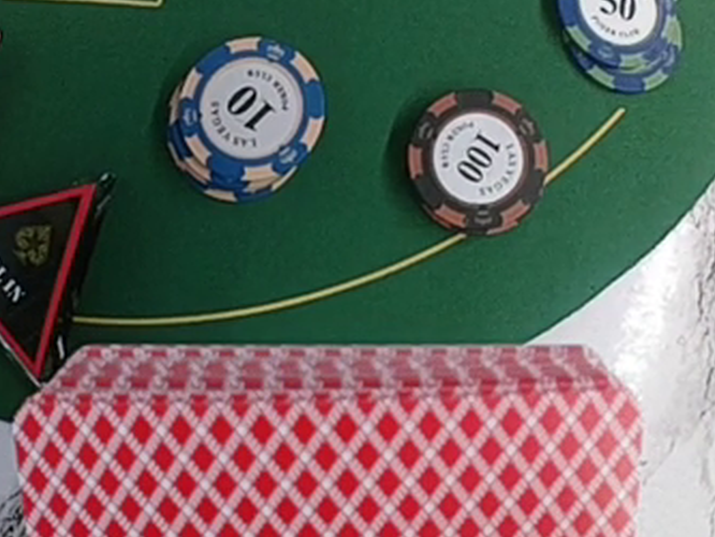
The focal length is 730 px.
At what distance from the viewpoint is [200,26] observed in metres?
0.207

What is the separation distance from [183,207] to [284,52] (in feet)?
0.179

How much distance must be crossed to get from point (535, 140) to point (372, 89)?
0.163ft

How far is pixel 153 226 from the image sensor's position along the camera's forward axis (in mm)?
209

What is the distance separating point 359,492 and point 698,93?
0.651 ft

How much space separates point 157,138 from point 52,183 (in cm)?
3.6

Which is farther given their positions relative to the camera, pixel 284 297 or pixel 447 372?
pixel 284 297

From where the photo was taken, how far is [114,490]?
6.5 cm

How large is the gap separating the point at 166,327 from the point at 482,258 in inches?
3.77

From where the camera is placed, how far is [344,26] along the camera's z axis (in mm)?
208

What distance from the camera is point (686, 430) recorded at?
21.8 centimetres

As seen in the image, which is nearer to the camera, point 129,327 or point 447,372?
point 447,372

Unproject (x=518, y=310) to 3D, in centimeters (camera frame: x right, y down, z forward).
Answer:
(4.8, 1.2, 21.3)

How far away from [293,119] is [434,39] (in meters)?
0.052

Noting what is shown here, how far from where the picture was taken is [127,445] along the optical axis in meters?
0.065

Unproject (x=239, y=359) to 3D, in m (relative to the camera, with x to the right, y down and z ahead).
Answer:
(-0.012, 0.010, 0.076)

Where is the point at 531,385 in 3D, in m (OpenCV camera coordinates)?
(0.017, 0.011, 0.067)

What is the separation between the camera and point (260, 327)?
8.31 inches

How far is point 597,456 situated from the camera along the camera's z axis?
6.6 cm

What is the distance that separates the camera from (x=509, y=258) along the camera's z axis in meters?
0.212

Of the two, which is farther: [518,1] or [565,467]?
[518,1]
